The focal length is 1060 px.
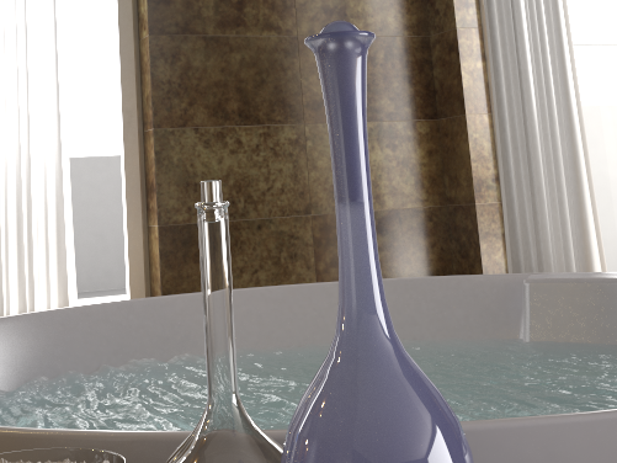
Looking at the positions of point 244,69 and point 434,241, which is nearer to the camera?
point 244,69

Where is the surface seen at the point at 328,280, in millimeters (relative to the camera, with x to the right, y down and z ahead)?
(74, 178, 4316)

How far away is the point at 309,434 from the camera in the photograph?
0.76m

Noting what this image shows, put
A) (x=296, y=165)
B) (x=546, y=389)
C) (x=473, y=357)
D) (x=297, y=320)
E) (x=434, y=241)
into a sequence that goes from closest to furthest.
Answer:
(x=546, y=389)
(x=473, y=357)
(x=297, y=320)
(x=296, y=165)
(x=434, y=241)

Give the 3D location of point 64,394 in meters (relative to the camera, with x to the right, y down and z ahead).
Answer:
(-0.46, 0.30, 2.11)

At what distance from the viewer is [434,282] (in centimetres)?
268

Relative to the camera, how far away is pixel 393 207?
445cm

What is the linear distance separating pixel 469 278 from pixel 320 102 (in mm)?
1793

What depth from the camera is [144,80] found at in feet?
13.3

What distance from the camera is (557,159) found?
3.85 meters

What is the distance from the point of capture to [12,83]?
12.2ft

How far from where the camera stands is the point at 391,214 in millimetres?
4448

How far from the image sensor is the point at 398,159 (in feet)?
14.7

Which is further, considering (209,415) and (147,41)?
(147,41)

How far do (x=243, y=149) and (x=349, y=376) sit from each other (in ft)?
11.2

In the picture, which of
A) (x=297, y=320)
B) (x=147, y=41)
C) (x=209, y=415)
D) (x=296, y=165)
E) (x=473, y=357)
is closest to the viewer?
(x=209, y=415)

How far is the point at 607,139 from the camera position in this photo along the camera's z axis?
4390 millimetres

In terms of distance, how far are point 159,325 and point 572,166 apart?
180cm

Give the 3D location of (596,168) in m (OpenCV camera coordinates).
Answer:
(1.15, -0.26, 4.40)

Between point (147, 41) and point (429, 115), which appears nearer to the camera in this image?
point (147, 41)

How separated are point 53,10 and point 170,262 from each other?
1.02 meters

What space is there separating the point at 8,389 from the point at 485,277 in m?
1.13

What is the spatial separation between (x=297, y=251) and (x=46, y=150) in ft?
3.51
